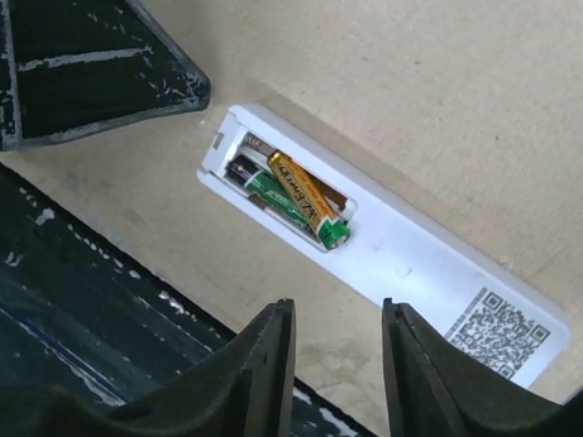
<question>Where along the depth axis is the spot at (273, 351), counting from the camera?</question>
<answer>10.6 centimeters</answer>
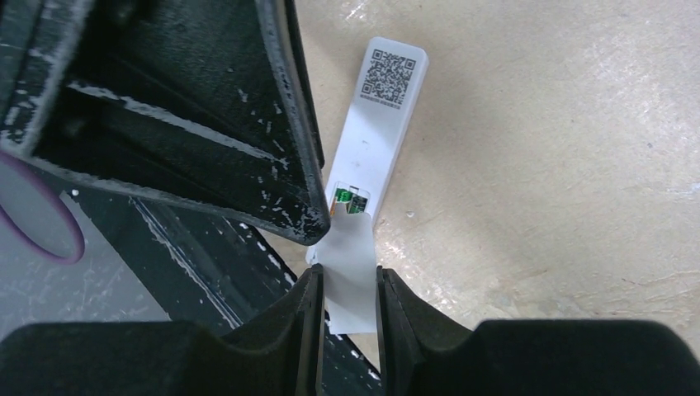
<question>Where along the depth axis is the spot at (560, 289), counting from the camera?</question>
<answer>22.2 centimeters</answer>
